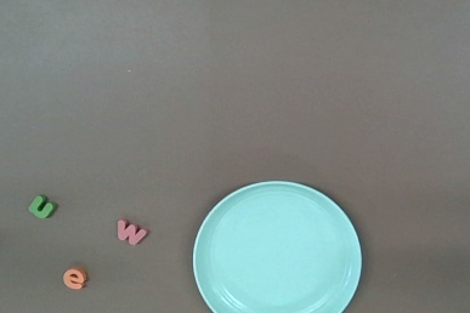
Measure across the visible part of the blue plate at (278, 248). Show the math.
True span ≈ 19.9 cm
Edges: (193, 260), (361, 260)
Span in the image = 361 − 193 = 168 px
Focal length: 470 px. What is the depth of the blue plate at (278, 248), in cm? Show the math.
Distance from the camera = focal length × true span / span in the image = 470 × 19.9 / 168 = 55.7 cm
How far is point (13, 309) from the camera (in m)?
0.59
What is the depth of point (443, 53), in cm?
53.6
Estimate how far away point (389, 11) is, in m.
0.53
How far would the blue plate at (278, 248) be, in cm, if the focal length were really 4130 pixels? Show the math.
Distance from the camera = focal length × true span / span in the image = 4130 × 19.9 / 168 = 489.2 cm
